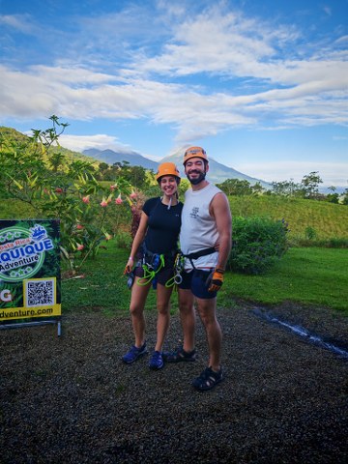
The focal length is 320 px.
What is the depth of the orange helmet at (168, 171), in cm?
263.3
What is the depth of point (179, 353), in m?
2.850
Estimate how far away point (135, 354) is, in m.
2.880
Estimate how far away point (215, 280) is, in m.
2.493
